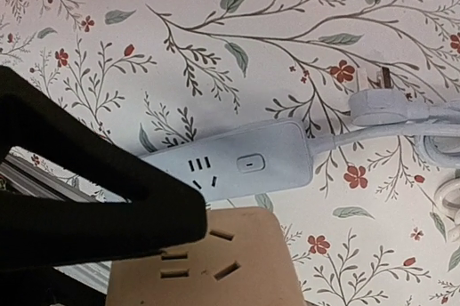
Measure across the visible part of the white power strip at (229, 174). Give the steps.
Physical span ~ 4.4 cm
Endpoints: (222, 134), (233, 197)
Span in pixels = sqrt((233 - 222)**2 + (197 - 134)**2) = 64 px
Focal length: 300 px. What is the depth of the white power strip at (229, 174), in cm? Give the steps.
Depth = focal length * physical span / span in pixels = 300 * 4.4 / 64 = 20.6 cm
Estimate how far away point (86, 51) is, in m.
0.237
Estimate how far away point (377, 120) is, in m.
0.155
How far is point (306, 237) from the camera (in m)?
0.230
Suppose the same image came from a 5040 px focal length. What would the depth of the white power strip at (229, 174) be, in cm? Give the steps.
Depth = focal length * physical span / span in pixels = 5040 * 4.4 / 64 = 346.5 cm
